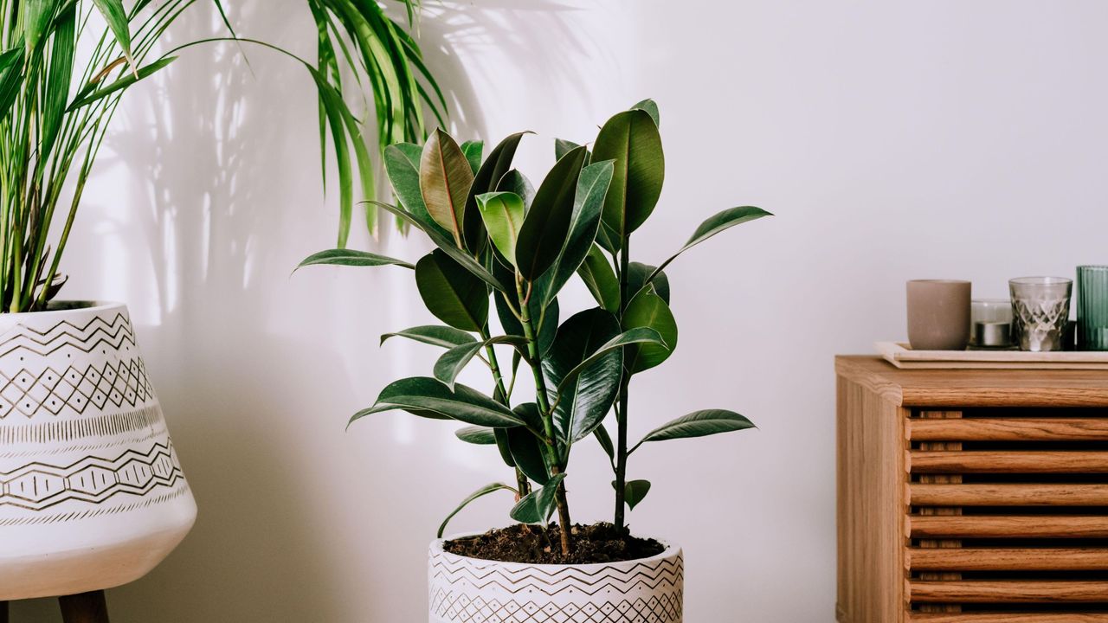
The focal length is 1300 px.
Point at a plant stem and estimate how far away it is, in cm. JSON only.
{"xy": [621, 394], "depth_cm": 125.3}
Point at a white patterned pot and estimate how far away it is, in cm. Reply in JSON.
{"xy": [557, 590], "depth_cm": 114.3}
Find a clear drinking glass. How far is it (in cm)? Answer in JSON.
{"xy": [1040, 311], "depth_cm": 137.0}
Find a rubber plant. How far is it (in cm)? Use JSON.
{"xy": [523, 292], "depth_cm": 114.7}
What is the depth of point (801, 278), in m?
1.569
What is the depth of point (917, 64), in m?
1.551
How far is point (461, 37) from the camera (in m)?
1.577
